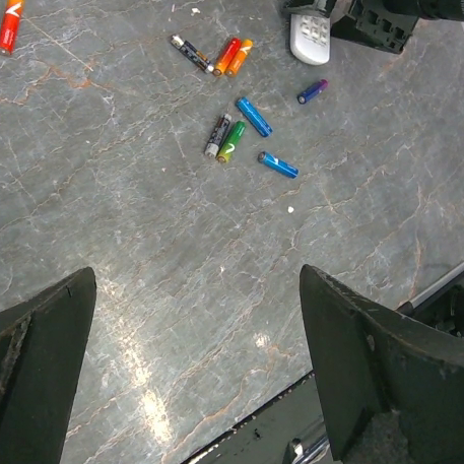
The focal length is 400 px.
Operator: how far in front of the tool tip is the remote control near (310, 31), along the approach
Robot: 32.3 centimetres
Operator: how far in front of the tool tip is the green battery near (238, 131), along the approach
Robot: 21.0 centimetres
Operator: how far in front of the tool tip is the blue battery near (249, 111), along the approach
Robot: 23.4 centimetres
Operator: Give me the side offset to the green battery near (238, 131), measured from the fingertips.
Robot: Right by 3.5 centimetres
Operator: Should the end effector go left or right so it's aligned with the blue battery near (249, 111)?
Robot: Right
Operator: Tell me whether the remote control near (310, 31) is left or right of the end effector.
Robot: Right
